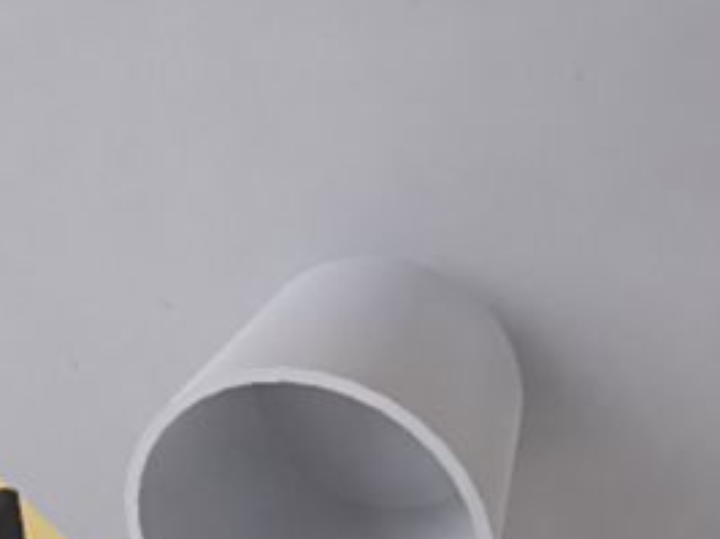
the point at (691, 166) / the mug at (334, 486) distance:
5.4 inches
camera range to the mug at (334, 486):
10.5 inches
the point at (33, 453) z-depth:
11.7 inches
